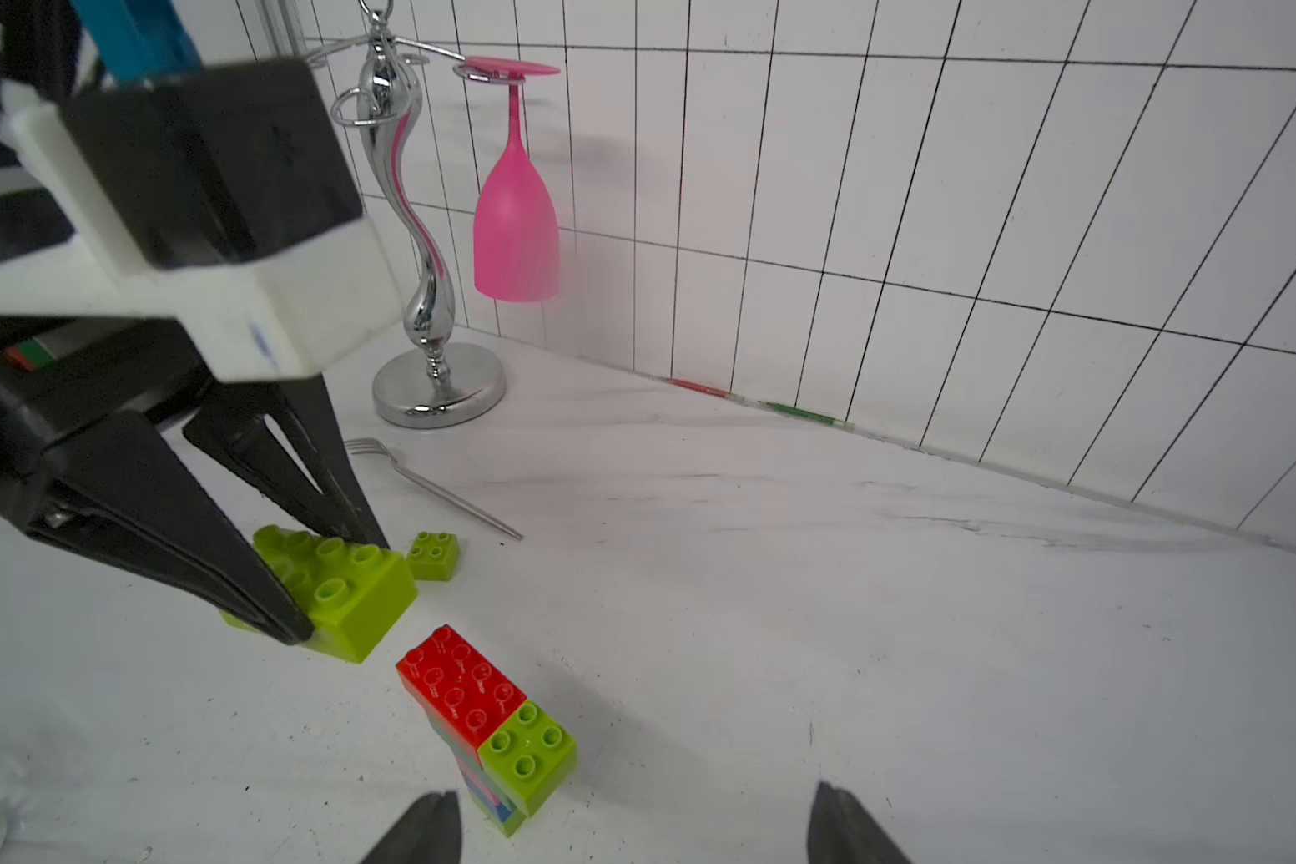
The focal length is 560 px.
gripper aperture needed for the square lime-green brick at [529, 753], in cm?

3.6 cm.

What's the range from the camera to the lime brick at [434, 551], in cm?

43.7 cm.

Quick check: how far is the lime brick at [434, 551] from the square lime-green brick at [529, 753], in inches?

9.0 in.

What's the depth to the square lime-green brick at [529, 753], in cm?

24.7 cm.

